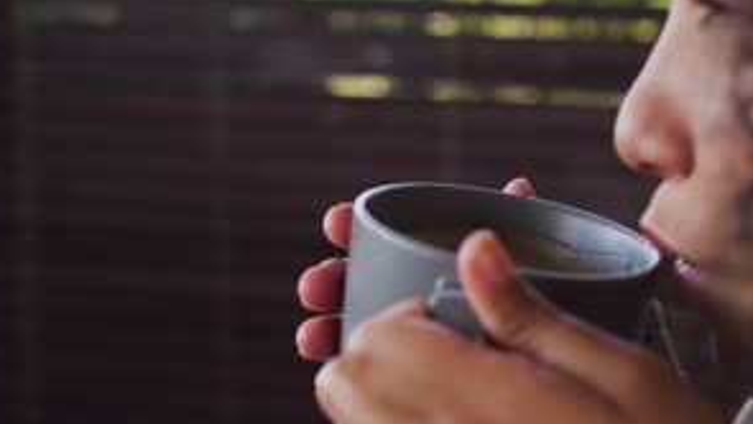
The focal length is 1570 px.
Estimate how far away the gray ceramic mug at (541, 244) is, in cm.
47.4
